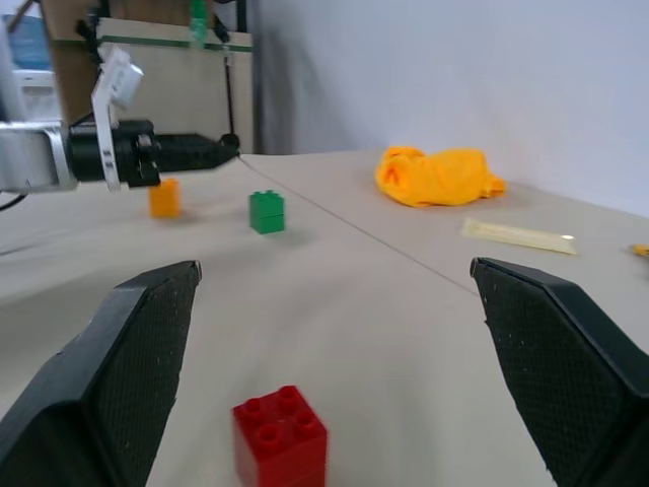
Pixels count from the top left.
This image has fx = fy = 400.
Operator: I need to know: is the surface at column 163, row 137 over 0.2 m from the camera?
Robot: yes
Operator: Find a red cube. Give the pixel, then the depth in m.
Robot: column 281, row 437, 0.16 m
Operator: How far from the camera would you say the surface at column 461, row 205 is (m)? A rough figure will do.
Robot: 0.60 m or so.
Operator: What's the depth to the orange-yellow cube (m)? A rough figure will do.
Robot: Approximately 0.48 m.
